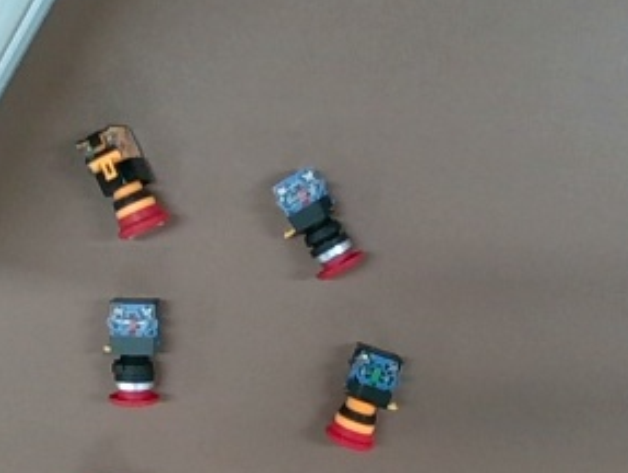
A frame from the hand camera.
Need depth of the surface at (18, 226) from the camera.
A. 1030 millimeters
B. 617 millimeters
B
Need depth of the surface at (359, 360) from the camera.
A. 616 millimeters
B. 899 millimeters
A
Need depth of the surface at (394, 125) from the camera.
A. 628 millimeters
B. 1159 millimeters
A
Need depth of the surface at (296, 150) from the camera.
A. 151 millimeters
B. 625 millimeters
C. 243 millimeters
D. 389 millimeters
B
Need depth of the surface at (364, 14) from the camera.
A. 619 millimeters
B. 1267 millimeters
A
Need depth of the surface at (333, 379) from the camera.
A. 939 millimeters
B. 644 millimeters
B
